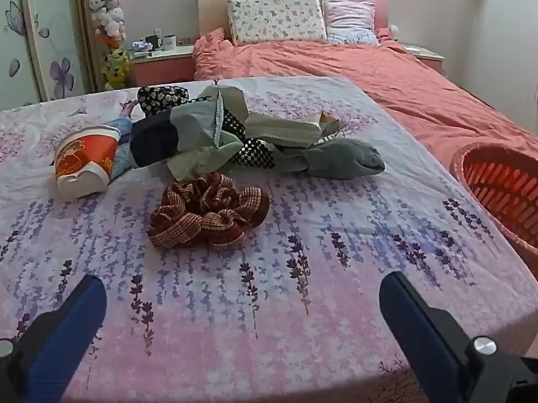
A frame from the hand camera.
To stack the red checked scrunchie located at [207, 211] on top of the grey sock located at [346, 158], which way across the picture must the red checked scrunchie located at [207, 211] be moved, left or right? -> right
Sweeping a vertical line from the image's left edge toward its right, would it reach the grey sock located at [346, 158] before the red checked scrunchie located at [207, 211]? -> no
